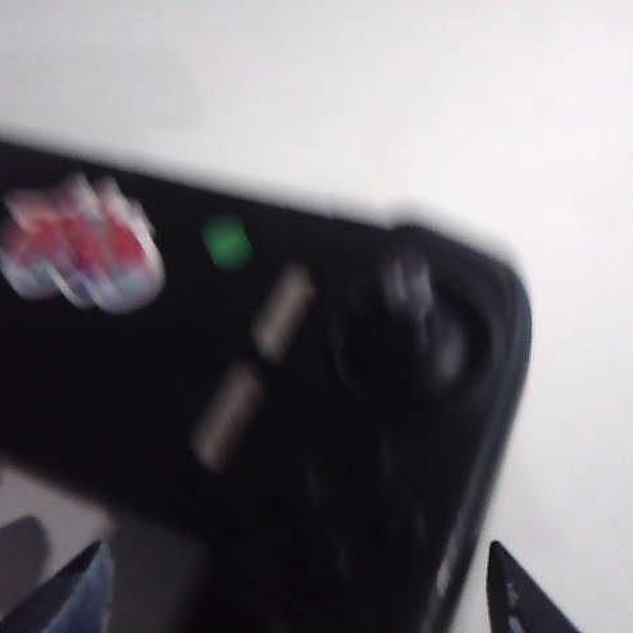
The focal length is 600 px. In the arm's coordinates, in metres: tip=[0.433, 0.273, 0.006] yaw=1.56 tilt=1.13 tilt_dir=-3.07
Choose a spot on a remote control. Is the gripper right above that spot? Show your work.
Remote control: pixel (289, 383)
Where the gripper would land: (340, 584)
Error right in the image ≈ -0.005 m
Error up in the image ≈ 0.032 m
Image right, in the arm's axes = (cos(yaw), sin(yaw)) = (cos(1.56), sin(1.56)) = (0.011, 1.000)
Image up, in the arm's axes = (-sin(yaw), cos(yaw)) = (-1.000, 0.011)
Move = error right × image right + error up × image up = -0.005 × (0.011, 1.000) + 0.032 × (-1.000, 0.011) = (-0.032, -0.005) m
Target = tip + move = (0.433, 0.273) + (-0.032, -0.005) = (0.401, 0.268) m
Length of the move = √((-0.032)² + (-0.005)²) = 0.032 m
Lined up (within 0.02 m)? 0.032 ≥ 0.02, so no
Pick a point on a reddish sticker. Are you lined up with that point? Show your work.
Reddish sticker: pixel (75, 240)
Where the gripper would land: (340, 584)
Error right in the image ≈ -0.061 m
Error up in the image ≈ 0.073 m
Image right, in the arm's axes = (cos(yaw), sin(yaw)) = (cos(1.56), sin(1.56)) = (0.011, 1.000)
Image up, in the arm's axes = (-sin(yaw), cos(yaw)) = (-1.000, 0.011)
Move = error right × image right + error up × image up = -0.061 × (0.011, 1.000) + 0.073 × (-1.000, 0.011) = (-0.074, -0.060) m
Target = tip + move = (0.433, 0.273) + (-0.074, -0.060) = (0.359, 0.213) m
Length of the move = √((-0.074)² + (-0.060)²) = 0.095 m
Lined up (within 0.02 m)? 0.095 ≥ 0.02, so no
